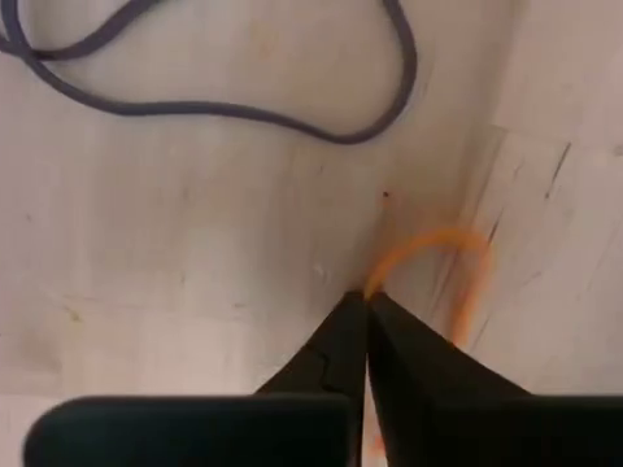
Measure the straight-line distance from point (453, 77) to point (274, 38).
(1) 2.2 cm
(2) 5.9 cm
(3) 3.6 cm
3
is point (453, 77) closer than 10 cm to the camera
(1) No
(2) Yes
2
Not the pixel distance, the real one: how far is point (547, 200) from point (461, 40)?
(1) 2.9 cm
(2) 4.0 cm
2
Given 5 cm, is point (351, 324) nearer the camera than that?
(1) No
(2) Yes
1
